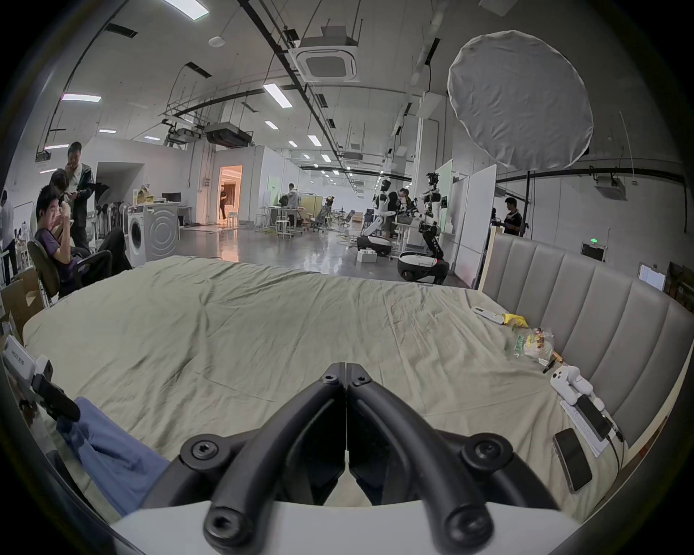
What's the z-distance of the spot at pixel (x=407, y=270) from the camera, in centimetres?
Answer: Roughly 269.7 centimetres.
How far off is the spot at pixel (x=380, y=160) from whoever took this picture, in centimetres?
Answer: Roughly 678.9 centimetres.
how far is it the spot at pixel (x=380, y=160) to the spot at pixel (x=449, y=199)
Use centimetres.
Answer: Roughly 453.9 centimetres.
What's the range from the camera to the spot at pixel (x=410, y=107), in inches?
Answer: Roughly 187.5 inches.
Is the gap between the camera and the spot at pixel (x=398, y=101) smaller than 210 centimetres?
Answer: No.
